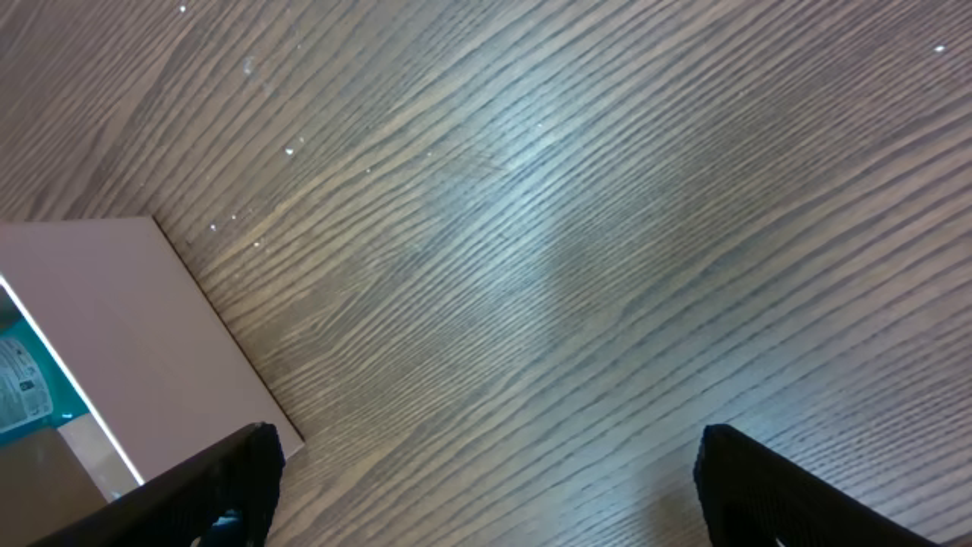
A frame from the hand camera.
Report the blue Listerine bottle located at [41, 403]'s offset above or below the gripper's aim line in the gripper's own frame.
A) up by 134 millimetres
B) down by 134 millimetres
B
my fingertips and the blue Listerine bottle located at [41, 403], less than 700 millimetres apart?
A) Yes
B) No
A
